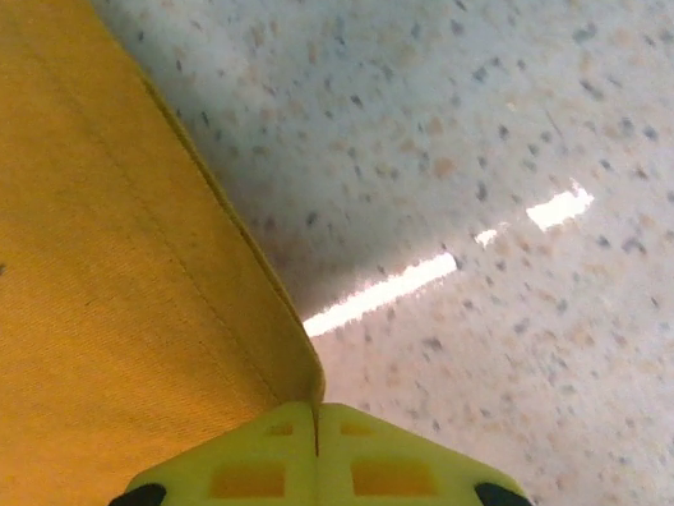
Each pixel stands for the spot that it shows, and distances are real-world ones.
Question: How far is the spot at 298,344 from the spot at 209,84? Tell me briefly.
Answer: roughly 58 mm

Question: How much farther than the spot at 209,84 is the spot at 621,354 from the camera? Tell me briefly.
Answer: 28 mm more distance.

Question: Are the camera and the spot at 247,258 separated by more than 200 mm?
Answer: No

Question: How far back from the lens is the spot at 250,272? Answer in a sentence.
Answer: The spot at 250,272 sits about 109 mm away.

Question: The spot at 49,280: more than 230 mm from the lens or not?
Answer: No

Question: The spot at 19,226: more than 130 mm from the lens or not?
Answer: No

